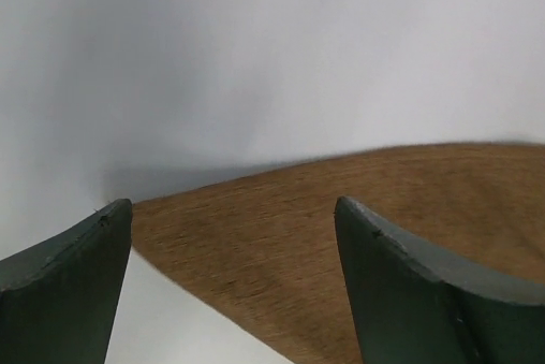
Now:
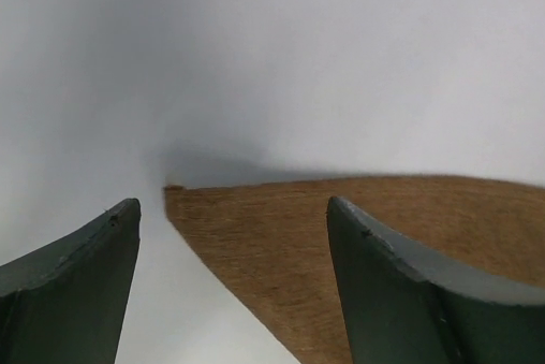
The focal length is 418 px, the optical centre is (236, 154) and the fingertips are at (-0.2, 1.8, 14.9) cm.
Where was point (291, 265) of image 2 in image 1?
[244, 259]
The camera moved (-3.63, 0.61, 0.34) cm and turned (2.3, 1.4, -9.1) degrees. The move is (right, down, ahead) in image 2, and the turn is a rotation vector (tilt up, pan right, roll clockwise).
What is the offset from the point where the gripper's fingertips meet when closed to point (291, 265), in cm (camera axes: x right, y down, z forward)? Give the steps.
In image 1: (244, 259)
Lens distortion: small
Without the rotation = (244, 259) rotated by (-2.3, -1.4, 9.1) degrees = (216, 276)
Disparity in x = 216 - 291 = -75 px
Pixels from centre = 216 - 236 = -20 px
Depth = (focal length · move right - pixels from centre · move ahead) / disparity = (418 · (-3.63) - (-20) · 0.34) / (-75) = (-1517.34 - (-6.8)) / (-75) = -1510.54 / (-75) = 20.1 cm
Right of the camera = (x - centre x) · depth / focal length = (291 - 236) · 20.1 / 418 = 2.6 cm
Down from the camera = (y - centre y) · depth / focal length = (265 - 154) · 20.1 / 418 = 5.3 cm
From the fingertips = (right, down, depth) - fingertips = (2.6, 5.3, 20.1) - (-0.2, 1.8, 14.9) = (2.8, 3.5, 5.2) cm
Between the fingers? no
